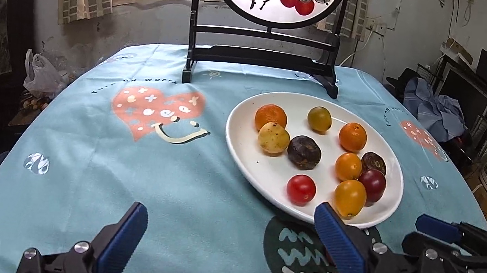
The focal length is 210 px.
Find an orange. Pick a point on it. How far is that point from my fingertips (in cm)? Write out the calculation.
Where the fingertips would meet: at (229, 198), depth ≈ 13.1 cm
Orange: at (269, 112), depth ≈ 27.7 cm
Forward = object depth − fingertip depth = 27.7 − 13.1 = 14.6 cm
Right of the fingertips ≈ 5.2 cm
Down from the fingertips ≈ -7.6 cm
Distance = √(forward² + right² + down²) = √(14.6² + 5.2² + (-7.6)²) = 17.3 cm
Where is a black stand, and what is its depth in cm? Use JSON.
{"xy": [322, 69], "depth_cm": 47.9}
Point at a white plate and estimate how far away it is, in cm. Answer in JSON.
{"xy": [267, 173], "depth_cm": 23.7}
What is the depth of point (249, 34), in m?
0.426
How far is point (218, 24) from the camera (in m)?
0.958
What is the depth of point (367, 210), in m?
0.200
